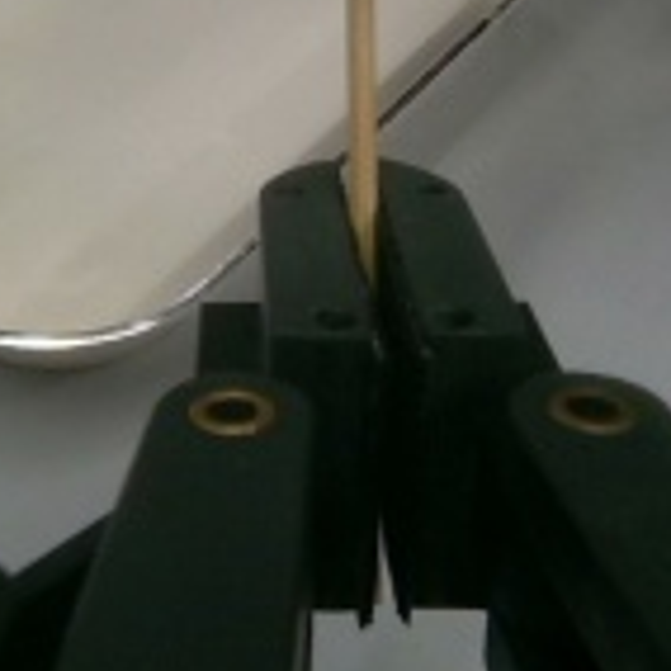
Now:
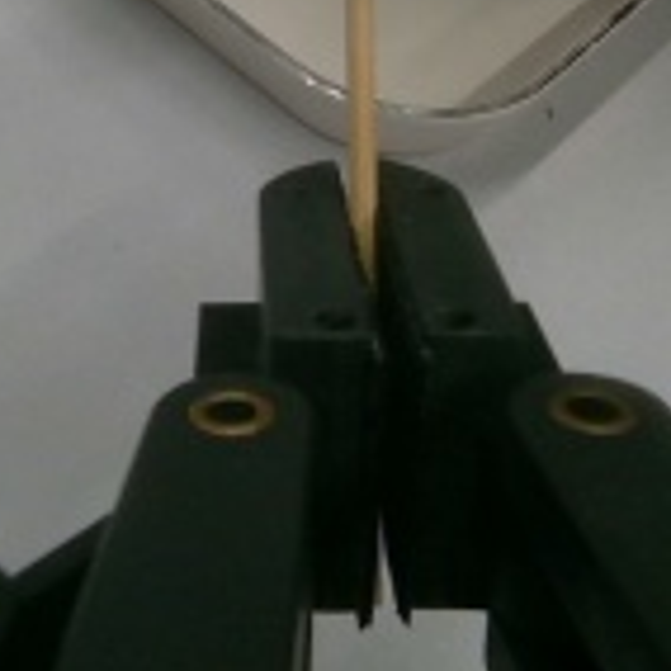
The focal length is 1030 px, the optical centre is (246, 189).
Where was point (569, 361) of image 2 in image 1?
hidden
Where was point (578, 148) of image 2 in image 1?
hidden
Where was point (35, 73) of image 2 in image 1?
out of view
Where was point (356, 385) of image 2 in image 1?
on the gripper
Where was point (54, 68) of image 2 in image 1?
out of view
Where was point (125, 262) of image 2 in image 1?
out of view
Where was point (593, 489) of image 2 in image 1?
on the gripper
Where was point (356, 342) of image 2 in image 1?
on the gripper
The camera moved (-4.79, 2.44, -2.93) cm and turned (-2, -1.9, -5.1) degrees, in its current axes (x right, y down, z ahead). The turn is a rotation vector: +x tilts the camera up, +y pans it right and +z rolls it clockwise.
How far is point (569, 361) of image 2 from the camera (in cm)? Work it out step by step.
In image 1: hidden, so can't triangulate
Depth ≈ 15.8 cm
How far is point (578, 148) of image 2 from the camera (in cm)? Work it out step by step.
In image 1: hidden, so can't triangulate
Depth ≈ 18.5 cm
